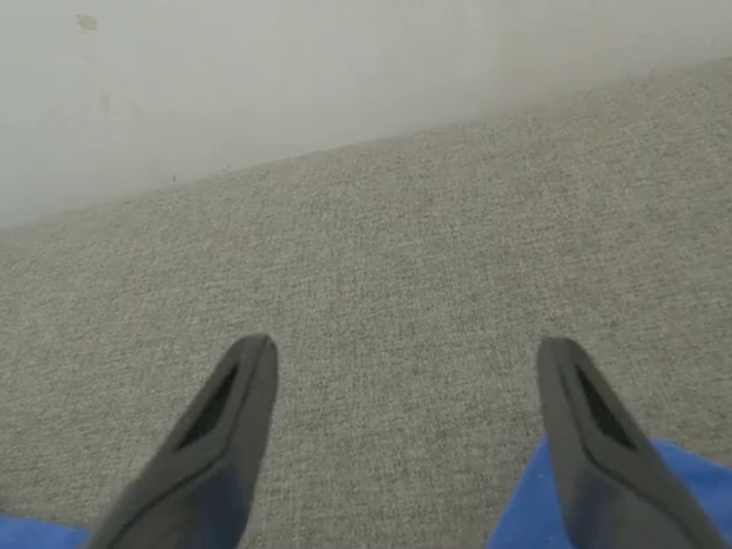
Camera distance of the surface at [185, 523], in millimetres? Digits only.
78

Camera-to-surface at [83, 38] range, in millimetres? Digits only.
389

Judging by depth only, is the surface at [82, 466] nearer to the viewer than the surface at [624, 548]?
No

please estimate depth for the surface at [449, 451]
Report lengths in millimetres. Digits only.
176

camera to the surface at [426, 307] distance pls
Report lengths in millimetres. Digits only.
216

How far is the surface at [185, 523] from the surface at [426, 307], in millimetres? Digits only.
145

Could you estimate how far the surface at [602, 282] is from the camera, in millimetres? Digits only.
207

